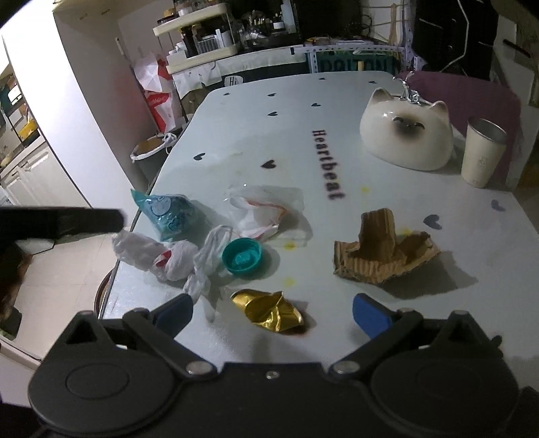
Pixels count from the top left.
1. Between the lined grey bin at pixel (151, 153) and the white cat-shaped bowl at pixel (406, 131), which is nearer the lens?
The white cat-shaped bowl is closer to the camera.
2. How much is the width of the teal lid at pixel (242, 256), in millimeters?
Probably around 52 millimeters.
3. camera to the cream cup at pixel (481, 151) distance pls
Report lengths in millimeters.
The camera is 272 millimeters from the cream cup at pixel (481, 151).
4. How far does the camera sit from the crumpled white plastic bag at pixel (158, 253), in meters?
Roughly 0.291 meters.
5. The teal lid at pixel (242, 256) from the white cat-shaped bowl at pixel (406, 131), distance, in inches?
Estimated: 12.2 inches.
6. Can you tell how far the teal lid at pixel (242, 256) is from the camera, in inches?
Close to 12.2 inches.
